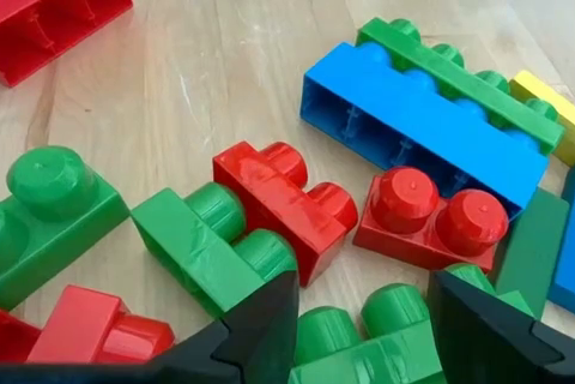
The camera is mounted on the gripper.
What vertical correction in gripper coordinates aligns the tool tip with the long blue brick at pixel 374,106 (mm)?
Up: 40 mm
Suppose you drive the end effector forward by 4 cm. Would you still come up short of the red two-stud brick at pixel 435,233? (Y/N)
Y
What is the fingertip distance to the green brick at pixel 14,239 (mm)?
About 135 mm
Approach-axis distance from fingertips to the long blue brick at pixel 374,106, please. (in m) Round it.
About 0.11 m
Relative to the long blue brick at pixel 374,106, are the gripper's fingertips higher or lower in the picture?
Lower
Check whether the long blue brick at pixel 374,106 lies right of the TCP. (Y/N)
Y
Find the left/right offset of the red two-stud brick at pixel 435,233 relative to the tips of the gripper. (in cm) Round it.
Right: 4 cm
